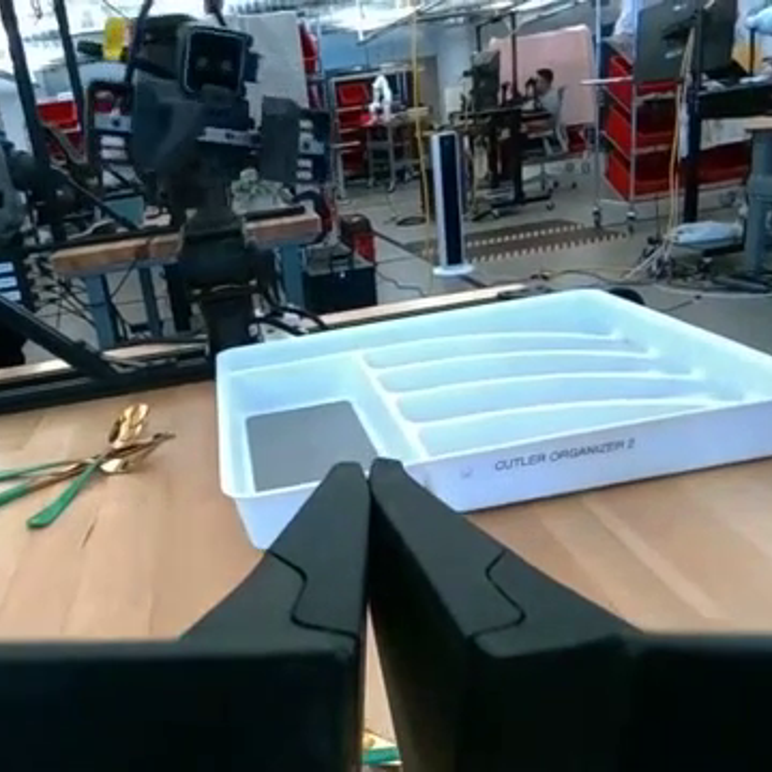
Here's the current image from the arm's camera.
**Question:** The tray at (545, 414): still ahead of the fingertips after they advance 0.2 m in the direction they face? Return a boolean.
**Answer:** true

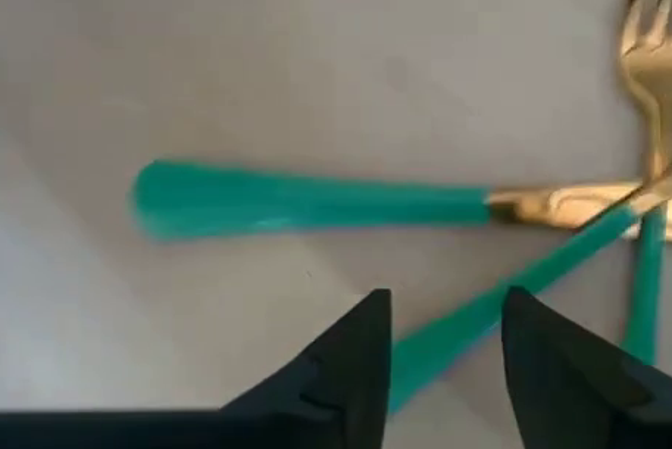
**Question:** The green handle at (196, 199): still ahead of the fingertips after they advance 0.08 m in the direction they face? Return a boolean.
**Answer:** false

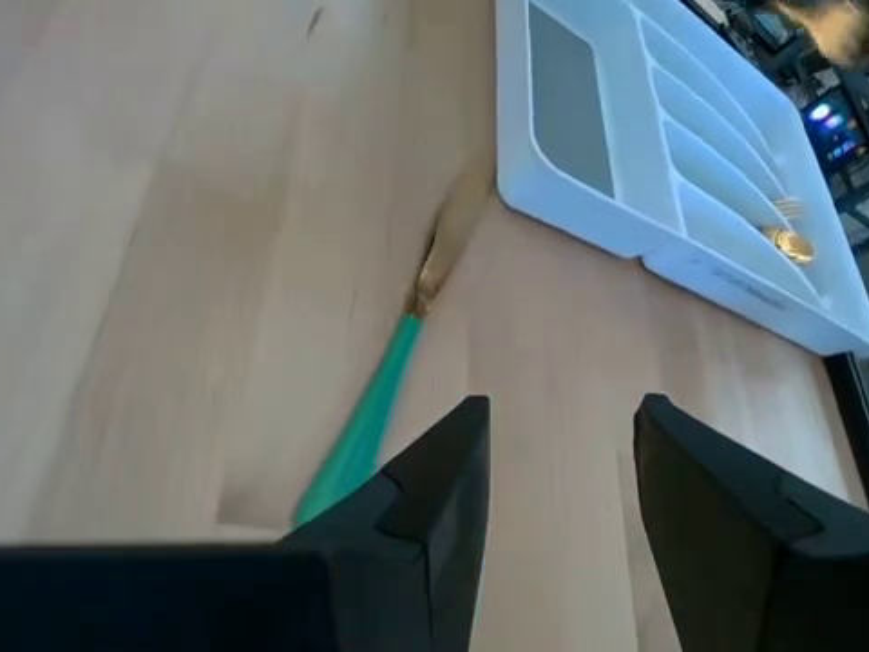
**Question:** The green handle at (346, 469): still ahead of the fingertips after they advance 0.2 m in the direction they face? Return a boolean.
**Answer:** false

